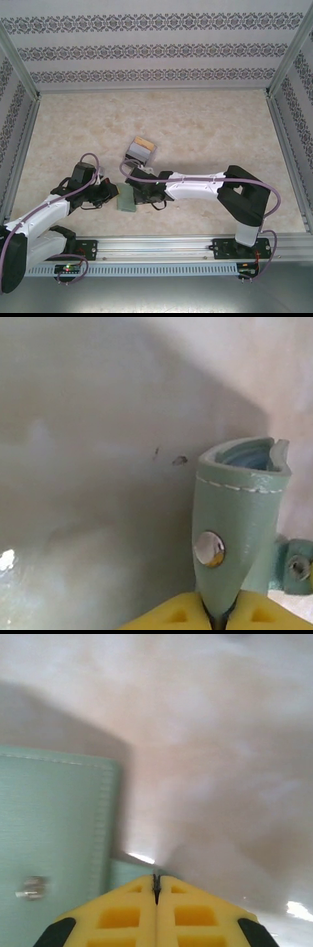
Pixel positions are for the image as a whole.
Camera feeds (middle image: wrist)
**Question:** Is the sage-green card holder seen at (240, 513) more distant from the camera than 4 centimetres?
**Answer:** yep

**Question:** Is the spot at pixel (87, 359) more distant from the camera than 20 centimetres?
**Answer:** nope

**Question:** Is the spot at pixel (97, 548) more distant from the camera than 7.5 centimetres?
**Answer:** yep

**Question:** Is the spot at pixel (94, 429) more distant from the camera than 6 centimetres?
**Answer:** yep

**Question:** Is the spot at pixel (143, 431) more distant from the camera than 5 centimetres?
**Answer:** yep

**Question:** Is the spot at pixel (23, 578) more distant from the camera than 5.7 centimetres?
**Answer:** yep

